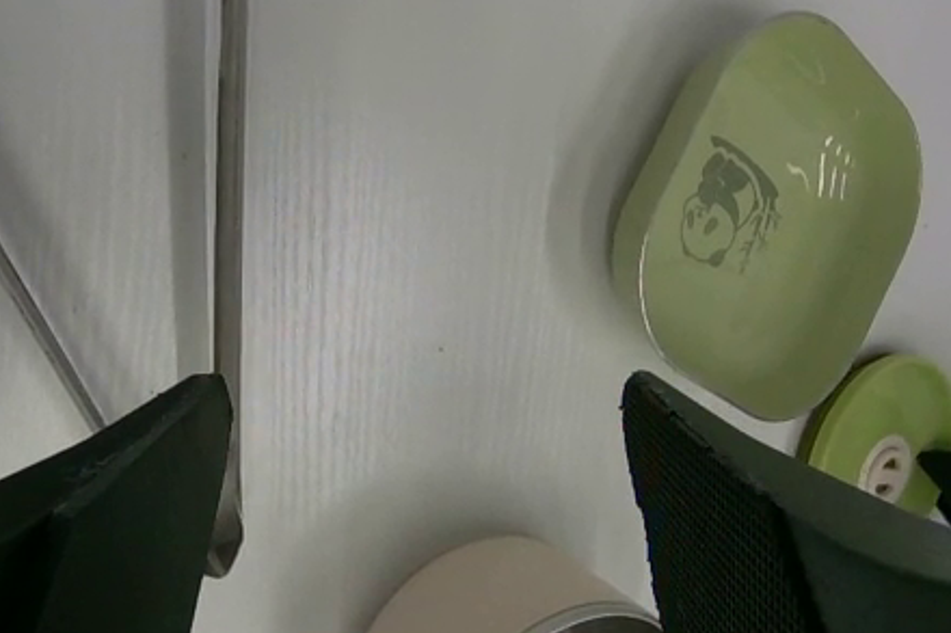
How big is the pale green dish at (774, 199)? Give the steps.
Physical span ≈ 14.2 cm
Opposite edges: (691, 376), (856, 48)
Apparent span = √((856 - 691)² + (376 - 48)²) = 367 px
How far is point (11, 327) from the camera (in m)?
0.231
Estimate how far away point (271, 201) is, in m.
0.260
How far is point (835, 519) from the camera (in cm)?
8.3
